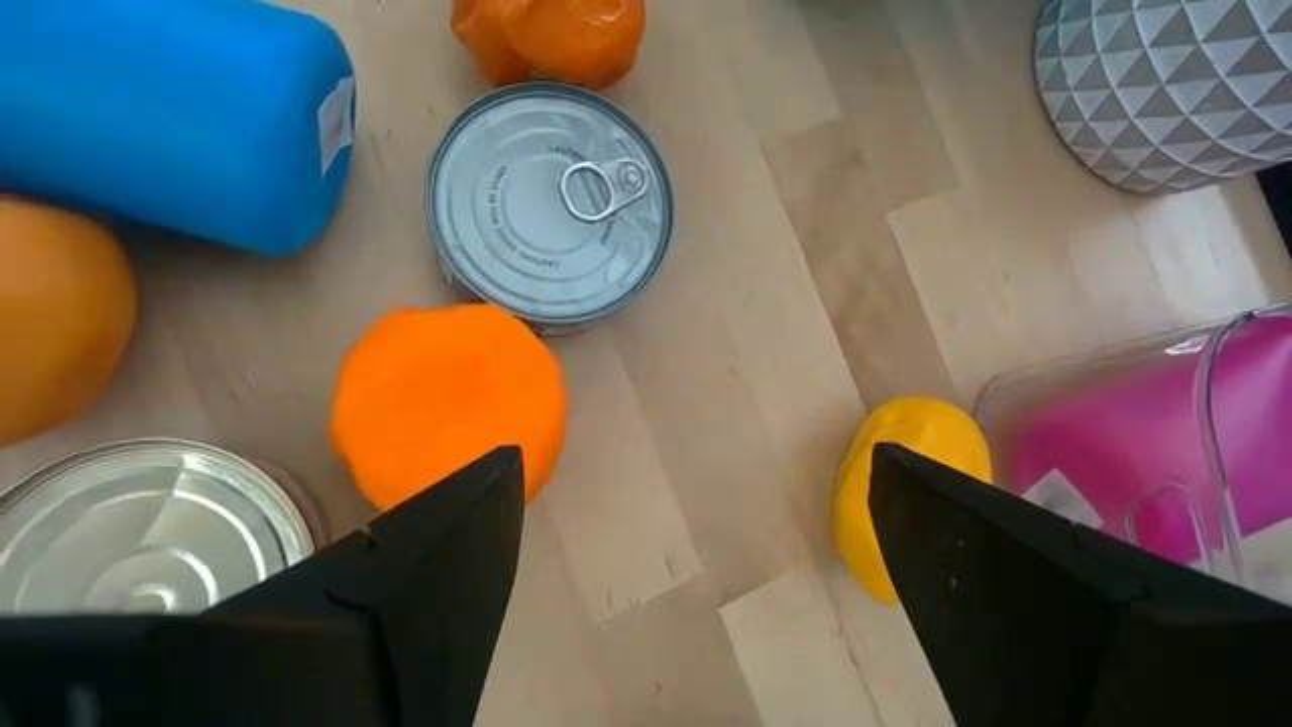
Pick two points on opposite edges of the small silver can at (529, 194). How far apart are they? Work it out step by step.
Actual size ≈ 8.4 cm
Edges: (439, 150), (660, 258)
Size in pixels = sqrt((660 - 439)^2 + (258 - 150)^2) = 246 px
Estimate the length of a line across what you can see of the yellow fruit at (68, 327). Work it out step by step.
Actual size ≈ 5.5 cm
Edges: (68, 213), (68, 419)
Size in pixels = 419 - 213 = 206 px
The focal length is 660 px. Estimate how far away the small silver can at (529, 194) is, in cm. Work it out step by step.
Distance = focal length * actual size / size in pixels = 660 * 8.4 / 246 = 22.5 cm
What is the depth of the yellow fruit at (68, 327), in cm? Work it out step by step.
Distance = focal length * actual size / size in pixels = 660 * 5.5 / 206 = 17.6 cm
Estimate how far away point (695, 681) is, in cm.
25.4
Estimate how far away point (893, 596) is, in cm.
24.6
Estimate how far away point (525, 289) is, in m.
0.223
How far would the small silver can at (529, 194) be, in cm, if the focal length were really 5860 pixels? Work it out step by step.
Distance = focal length * actual size / size in pixels = 5860 * 8.4 / 246 = 200.1 cm
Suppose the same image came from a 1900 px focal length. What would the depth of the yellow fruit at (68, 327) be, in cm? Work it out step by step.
Distance = focal length * actual size / size in pixels = 1900 * 5.5 / 206 = 50.7 cm
